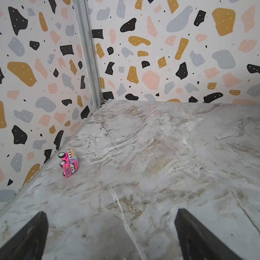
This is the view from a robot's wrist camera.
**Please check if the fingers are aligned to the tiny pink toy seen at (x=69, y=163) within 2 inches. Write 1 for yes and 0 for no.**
0

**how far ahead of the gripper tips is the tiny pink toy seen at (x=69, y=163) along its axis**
approx. 16.3 centimeters

